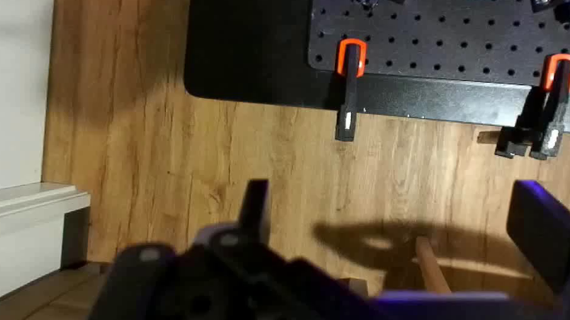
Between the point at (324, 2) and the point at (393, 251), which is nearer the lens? the point at (324, 2)
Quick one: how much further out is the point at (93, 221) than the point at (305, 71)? 0.80 m
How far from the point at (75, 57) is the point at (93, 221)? 0.47 m
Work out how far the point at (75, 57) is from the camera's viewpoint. 1.28 m
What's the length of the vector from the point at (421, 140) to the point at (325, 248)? 0.39 m
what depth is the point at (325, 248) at 1.23 m
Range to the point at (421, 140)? 1.17 m
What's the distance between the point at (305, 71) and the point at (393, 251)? 0.84 m
